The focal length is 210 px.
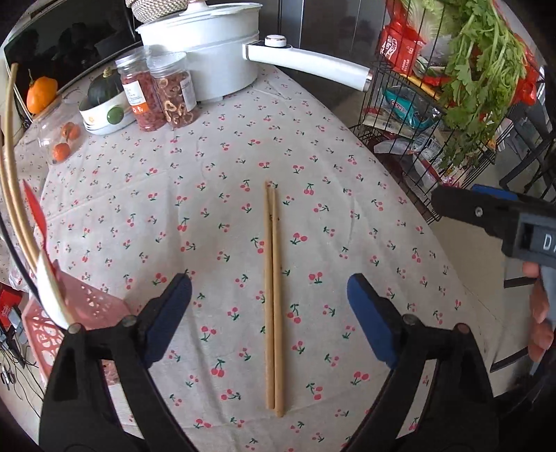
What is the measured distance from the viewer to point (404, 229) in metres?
0.215

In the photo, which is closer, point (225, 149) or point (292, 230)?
point (292, 230)

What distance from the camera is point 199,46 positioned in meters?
0.230

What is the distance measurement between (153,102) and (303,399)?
16.78 inches

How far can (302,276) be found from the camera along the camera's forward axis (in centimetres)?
19.7

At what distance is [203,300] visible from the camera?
0.602ft

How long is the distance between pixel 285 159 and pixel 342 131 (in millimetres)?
116

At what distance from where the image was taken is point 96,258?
19.6 cm

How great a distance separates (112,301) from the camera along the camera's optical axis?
15.1 centimetres

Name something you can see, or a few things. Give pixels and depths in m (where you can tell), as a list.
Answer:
- pink perforated basket (101, 303): 0.127 m
- tablecloth (209, 195): 0.244 m
- glossy white pot (209, 52): 0.245 m
- chopsticks (273, 299): 0.184 m
- white spoon (52, 296)

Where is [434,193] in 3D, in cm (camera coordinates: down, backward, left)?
(-1.6, -10.1, -10.1)

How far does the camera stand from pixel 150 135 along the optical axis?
0.302 metres

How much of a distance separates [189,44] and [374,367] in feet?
1.501

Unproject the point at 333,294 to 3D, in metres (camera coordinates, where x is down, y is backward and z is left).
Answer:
(0.071, -0.186, -0.061)

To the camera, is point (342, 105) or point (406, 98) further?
point (342, 105)

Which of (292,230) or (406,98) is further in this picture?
(406,98)

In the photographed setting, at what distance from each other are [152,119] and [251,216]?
0.246m

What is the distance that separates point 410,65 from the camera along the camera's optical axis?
232 millimetres
